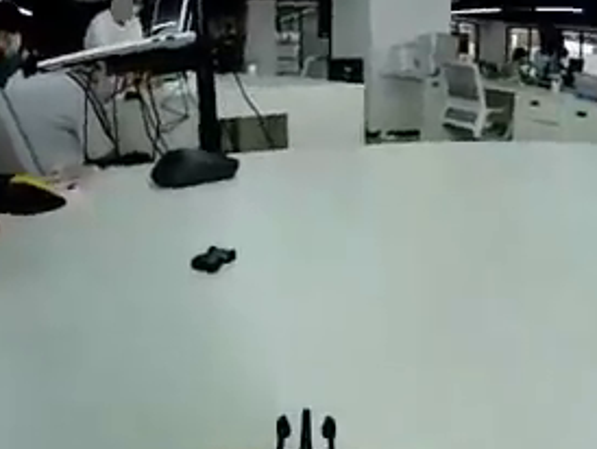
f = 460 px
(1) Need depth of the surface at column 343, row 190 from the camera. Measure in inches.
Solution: 19.1 inches
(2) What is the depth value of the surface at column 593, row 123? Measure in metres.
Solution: 2.179 metres
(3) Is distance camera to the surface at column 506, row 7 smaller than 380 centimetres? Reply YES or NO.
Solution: NO
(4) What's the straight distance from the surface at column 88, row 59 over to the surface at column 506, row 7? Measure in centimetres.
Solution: 558.9 centimetres
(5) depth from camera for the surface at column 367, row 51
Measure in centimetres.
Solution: 471.2 centimetres
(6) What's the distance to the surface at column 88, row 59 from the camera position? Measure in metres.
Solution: 0.697 metres
